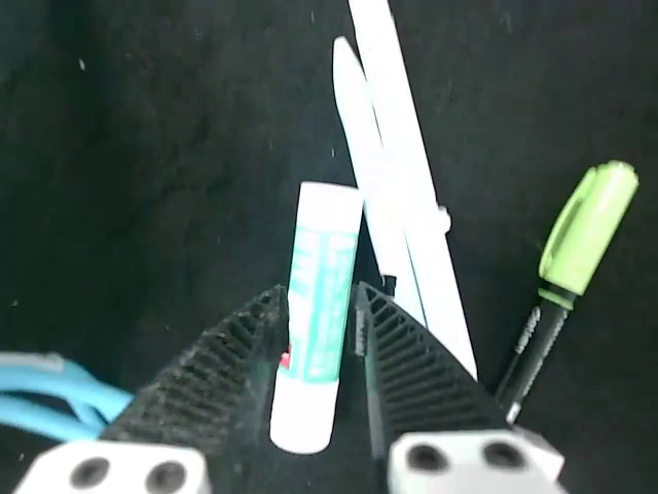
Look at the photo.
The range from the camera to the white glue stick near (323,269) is 13.3 centimeters.
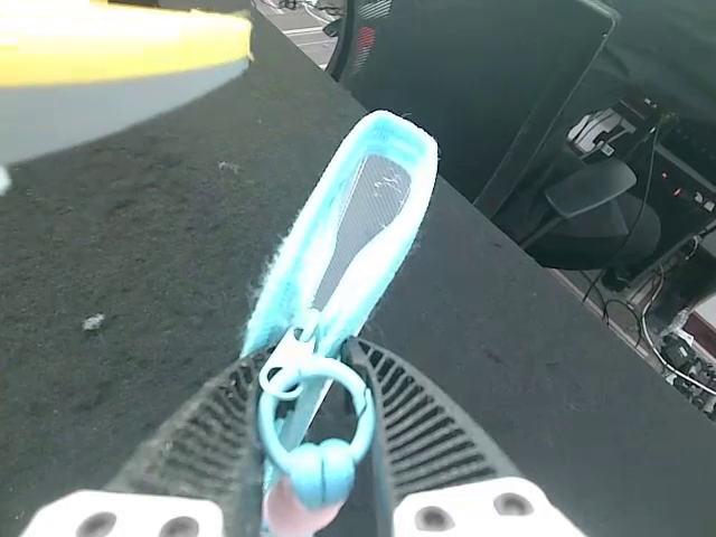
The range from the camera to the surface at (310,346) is 12.8 centimeters.
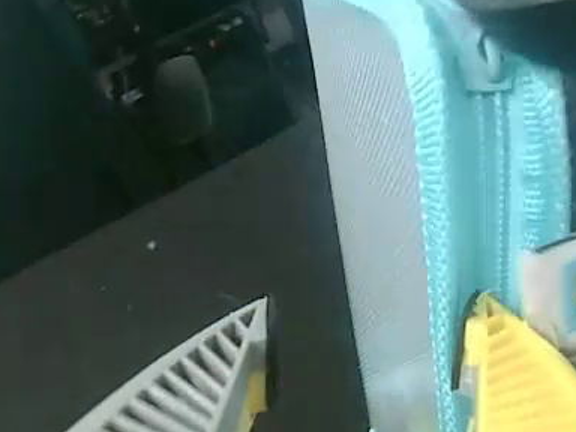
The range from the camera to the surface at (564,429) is 9.1 centimeters.
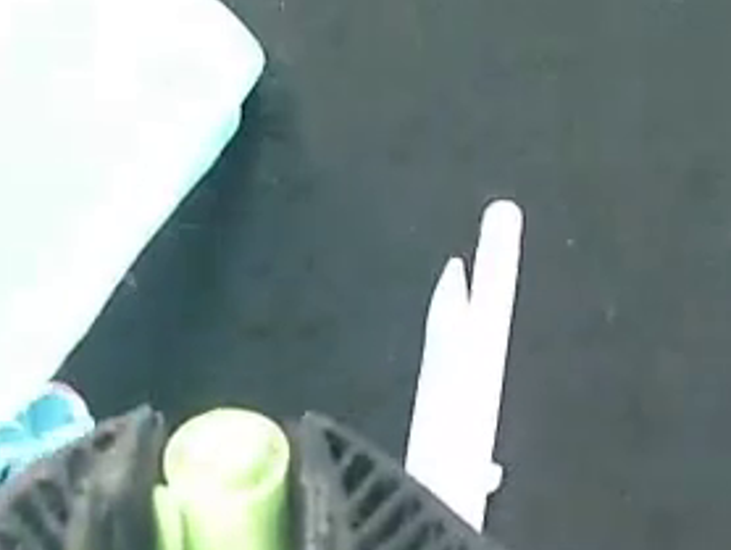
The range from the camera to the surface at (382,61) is 36.0 centimeters.
